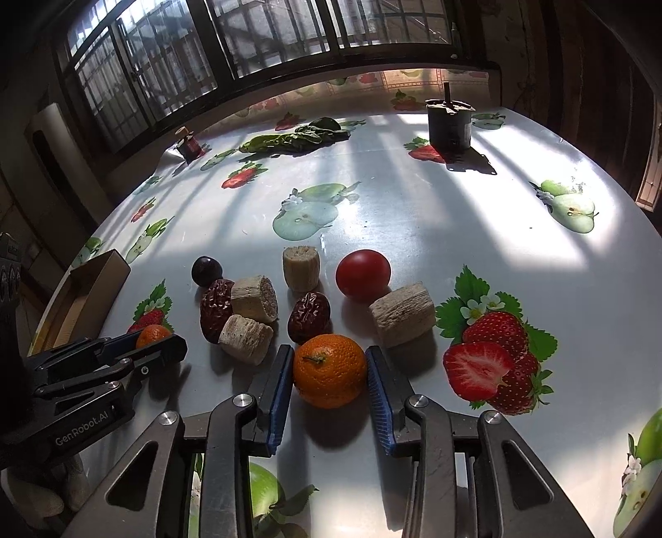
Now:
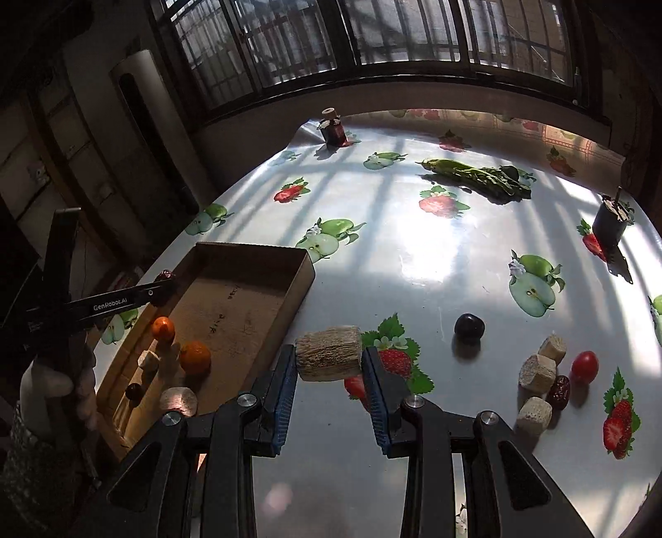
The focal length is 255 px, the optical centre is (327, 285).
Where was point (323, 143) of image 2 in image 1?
[183, 160]
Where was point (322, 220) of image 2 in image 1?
[149, 226]
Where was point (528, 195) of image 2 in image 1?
[345, 137]
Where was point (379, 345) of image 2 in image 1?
[147, 309]
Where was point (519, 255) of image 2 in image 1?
[301, 190]
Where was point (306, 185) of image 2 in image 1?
[154, 201]
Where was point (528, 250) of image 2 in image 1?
[316, 183]
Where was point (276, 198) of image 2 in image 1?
[132, 219]
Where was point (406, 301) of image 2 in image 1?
[174, 266]
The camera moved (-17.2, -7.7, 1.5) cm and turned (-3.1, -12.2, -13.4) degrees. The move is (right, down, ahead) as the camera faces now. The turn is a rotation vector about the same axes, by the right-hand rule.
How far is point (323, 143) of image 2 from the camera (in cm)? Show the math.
Match in image 1: (183, 160)
Lens distortion: too large to triangulate
Depth by eye ≈ 60.0 cm
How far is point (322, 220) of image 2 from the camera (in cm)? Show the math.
Match in image 1: (149, 226)
Lens distortion: too large to triangulate
Depth by eye ≈ 35.7 cm
